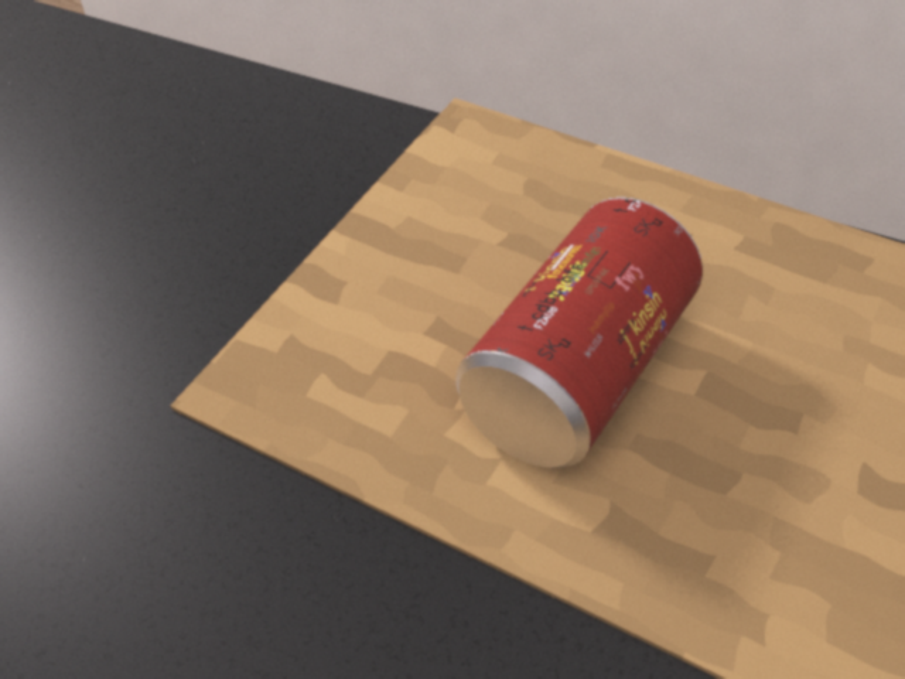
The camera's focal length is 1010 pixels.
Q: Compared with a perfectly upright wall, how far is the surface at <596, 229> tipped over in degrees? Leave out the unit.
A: 65
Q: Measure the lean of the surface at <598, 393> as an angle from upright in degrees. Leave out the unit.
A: 30
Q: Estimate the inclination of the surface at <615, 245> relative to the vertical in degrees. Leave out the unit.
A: 90
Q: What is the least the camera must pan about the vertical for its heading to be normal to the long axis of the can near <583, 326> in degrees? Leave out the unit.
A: 57
